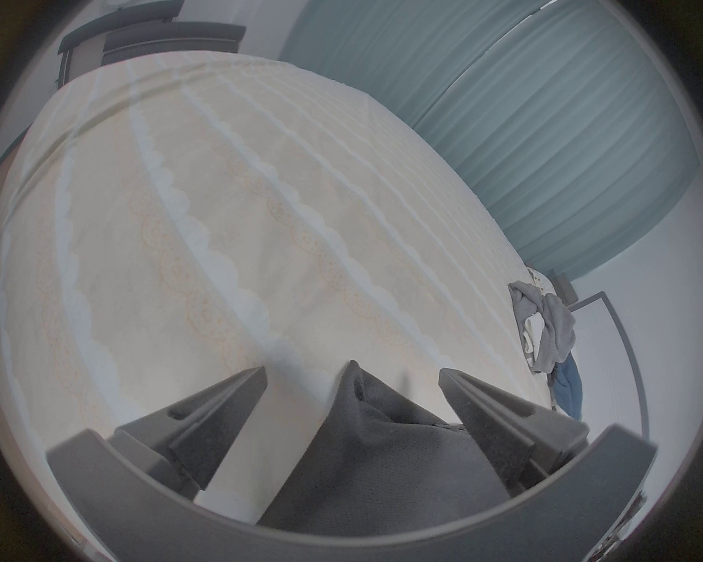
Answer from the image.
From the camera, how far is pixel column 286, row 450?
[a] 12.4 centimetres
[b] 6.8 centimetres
b
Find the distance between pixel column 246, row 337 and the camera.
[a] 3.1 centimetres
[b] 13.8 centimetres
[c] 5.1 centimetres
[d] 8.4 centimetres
d
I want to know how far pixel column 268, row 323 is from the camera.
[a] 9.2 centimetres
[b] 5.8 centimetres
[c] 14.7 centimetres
a
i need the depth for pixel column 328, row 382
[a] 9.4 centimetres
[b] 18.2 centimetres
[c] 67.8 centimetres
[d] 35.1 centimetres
a
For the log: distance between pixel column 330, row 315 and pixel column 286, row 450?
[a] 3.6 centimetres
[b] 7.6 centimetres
b
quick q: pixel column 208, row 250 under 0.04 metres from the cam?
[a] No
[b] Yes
a
